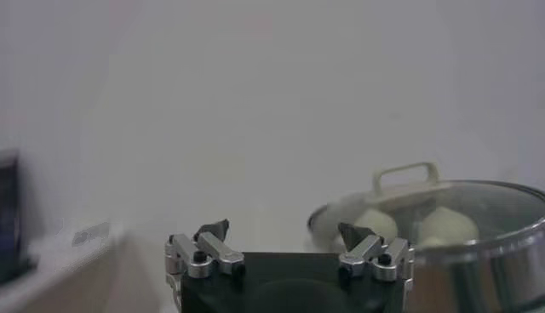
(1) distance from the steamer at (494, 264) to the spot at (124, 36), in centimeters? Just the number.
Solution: 84.9
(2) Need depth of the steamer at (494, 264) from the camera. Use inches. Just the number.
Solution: 11.0
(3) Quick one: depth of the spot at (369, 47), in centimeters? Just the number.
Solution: 67.3
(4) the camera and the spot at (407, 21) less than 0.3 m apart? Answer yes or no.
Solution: no
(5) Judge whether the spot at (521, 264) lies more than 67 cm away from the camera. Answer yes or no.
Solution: no
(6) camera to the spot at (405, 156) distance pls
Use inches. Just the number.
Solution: 27.2
